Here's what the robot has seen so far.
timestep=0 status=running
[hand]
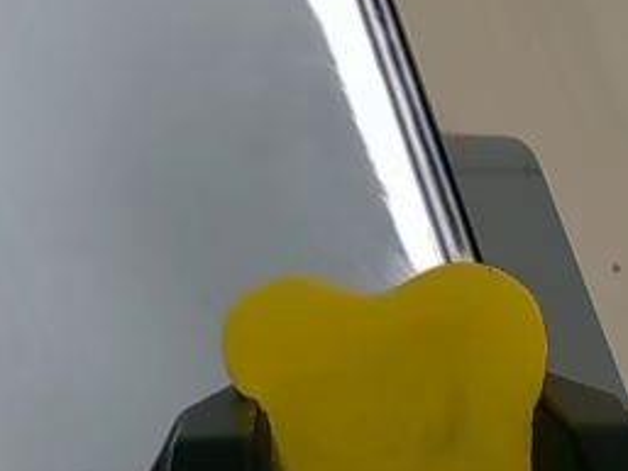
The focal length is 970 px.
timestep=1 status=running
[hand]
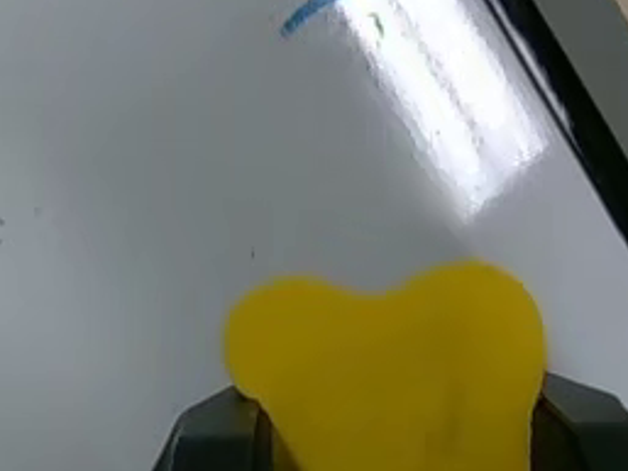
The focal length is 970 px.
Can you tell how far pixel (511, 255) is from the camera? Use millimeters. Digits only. 117
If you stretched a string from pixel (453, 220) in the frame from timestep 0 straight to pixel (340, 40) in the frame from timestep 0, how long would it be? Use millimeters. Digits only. 34
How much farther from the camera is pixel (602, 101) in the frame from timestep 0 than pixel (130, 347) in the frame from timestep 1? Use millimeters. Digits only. 283
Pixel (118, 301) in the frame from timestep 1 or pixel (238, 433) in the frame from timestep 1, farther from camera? pixel (118, 301) in the frame from timestep 1
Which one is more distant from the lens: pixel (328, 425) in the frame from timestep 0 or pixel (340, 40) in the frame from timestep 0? pixel (340, 40) in the frame from timestep 0
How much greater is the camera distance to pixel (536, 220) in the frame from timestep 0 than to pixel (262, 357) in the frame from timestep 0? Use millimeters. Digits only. 162
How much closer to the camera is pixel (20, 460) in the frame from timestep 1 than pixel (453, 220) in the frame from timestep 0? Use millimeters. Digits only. 22
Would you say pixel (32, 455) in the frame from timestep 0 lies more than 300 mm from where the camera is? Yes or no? no
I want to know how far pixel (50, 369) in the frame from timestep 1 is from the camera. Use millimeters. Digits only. 125
